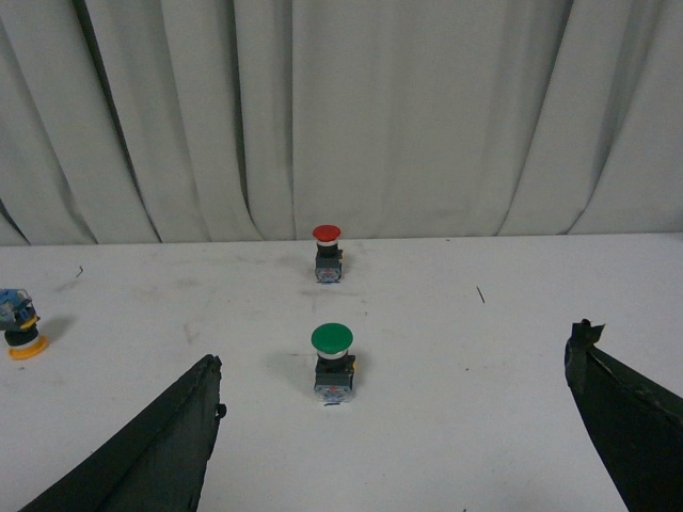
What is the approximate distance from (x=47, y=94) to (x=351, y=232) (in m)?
0.46

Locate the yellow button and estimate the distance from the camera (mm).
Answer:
[18,324], 454 mm

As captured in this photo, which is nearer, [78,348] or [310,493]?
[310,493]

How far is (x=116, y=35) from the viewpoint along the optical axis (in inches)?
20.00

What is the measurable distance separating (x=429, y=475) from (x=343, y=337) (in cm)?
13.4

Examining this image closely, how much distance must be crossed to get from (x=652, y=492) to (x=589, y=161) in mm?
646

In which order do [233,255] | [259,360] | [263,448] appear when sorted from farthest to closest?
[233,255]
[259,360]
[263,448]

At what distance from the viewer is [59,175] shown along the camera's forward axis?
0.63 metres

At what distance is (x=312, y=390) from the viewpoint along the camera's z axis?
427 mm

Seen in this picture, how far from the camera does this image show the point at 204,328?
1.696 ft

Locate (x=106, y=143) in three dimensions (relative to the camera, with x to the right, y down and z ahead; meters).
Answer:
(-0.331, -0.165, 0.590)

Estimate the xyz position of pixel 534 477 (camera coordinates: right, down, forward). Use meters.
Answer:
(0.157, 0.177, 0.344)

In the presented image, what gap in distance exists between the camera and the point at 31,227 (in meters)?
0.68

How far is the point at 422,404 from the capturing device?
410mm

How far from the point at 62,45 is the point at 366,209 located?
44.9 centimetres

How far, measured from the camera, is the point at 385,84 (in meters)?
0.55

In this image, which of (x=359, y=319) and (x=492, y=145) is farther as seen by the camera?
(x=492, y=145)

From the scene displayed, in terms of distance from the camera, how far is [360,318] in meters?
0.53
